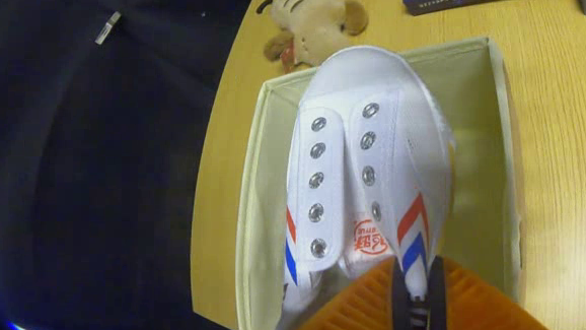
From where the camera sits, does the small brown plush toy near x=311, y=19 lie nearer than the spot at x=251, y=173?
No.
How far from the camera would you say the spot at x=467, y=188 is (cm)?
29.8
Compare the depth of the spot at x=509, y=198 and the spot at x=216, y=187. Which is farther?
spot at x=216, y=187
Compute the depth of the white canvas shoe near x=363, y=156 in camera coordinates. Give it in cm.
14.5
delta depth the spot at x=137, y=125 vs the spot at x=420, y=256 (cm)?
76.7
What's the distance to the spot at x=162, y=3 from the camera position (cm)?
84.1
